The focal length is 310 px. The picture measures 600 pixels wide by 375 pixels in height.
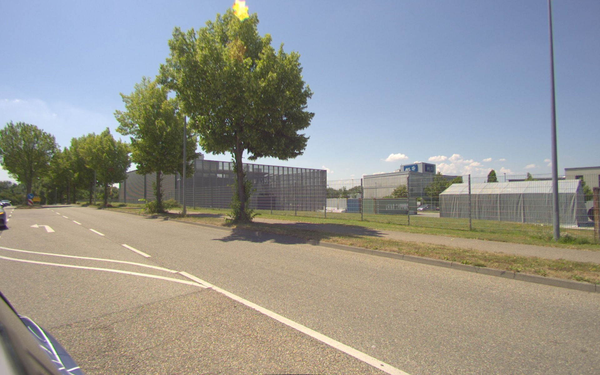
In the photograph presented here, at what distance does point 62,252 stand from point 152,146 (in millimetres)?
12361

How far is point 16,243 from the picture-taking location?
401 inches

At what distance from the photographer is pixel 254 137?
1204 centimetres

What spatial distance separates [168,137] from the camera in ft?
63.1

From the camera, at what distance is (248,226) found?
12.3 metres

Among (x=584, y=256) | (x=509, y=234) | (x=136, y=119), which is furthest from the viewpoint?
(x=136, y=119)

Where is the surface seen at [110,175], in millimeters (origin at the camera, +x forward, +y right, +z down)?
(33487, -19812, -1145)

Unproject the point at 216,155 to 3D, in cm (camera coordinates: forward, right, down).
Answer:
(1562, -397, -151)

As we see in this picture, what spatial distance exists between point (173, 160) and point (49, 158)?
1326 inches

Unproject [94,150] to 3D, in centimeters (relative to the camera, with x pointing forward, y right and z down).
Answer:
(3368, -2171, -381)

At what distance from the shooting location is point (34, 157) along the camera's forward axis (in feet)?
136

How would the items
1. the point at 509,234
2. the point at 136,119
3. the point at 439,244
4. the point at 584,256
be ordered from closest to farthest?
the point at 584,256 < the point at 439,244 < the point at 509,234 < the point at 136,119

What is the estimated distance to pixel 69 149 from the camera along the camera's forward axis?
42434mm

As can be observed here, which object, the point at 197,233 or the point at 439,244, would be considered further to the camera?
the point at 197,233

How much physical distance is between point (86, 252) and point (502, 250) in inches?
414

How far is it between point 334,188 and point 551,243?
9725mm

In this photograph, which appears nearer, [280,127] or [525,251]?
[525,251]

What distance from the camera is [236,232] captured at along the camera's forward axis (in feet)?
38.4

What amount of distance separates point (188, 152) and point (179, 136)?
1485 millimetres

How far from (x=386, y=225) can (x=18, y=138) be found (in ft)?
165

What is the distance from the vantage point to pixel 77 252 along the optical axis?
8.22 meters

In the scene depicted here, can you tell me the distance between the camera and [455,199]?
116 ft

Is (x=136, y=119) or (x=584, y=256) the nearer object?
(x=584, y=256)
